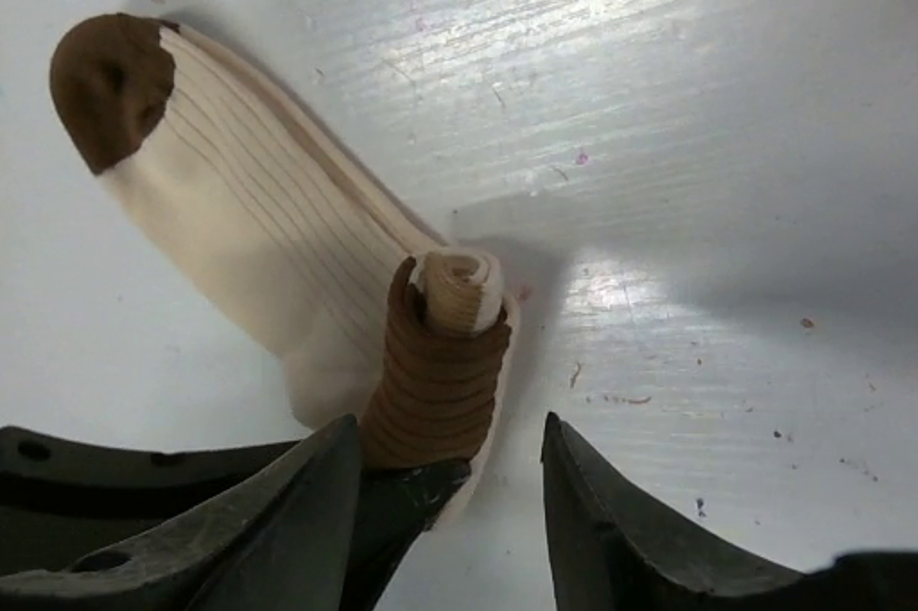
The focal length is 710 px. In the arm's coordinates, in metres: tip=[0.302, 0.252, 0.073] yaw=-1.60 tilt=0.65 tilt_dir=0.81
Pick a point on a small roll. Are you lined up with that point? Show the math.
Small roll: pixel (438, 373)
Spot straight below the gripper: (565, 331)
Offset right in the picture ≈ -0.023 m
Offset up in the picture ≈ -0.005 m
Picture right, in the arm's axes = (cos(yaw), sin(yaw)) = (cos(-1.60), sin(-1.60)) = (-0.029, -1.000)
Picture up, in the arm's axes = (-sin(yaw), cos(yaw)) = (1.000, -0.029)
Move = offset right × picture right + offset up × picture up = -0.023 × (-0.029, -1.000) + (-0.005) × (1.000, -0.029) = (-0.004, 0.023) m
Goal = tip + move = (0.302, 0.252) + (-0.004, 0.023) = (0.298, 0.275) m
Length of the move = √((-0.004)² + 0.023²) = 0.023 m
Lined up (within 0.02 m)? 0.023 ≥ 0.02, so no
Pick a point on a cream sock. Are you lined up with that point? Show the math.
Cream sock: pixel (251, 221)
Spot straight below the gripper: (565, 331)
Offset right in the picture ≈ -0.108 m
Offset up in the picture ≈ 0.019 m
Picture right, in the arm's axes = (cos(yaw), sin(yaw)) = (cos(-1.60), sin(-1.60)) = (-0.029, -1.000)
Picture up, in the arm's axes = (-sin(yaw), cos(yaw)) = (1.000, -0.029)
Move = offset right × picture right + offset up × picture up = -0.108 × (-0.029, -1.000) + 0.019 × (1.000, -0.029) = (0.022, 0.107) m
Goal = tip + move = (0.302, 0.252) + (0.022, 0.107) = (0.324, 0.359) m
Length of the move = √(0.022² + 0.107²) = 0.109 m
Lined up (within 0.02 m)? 0.109 ≥ 0.02, so no
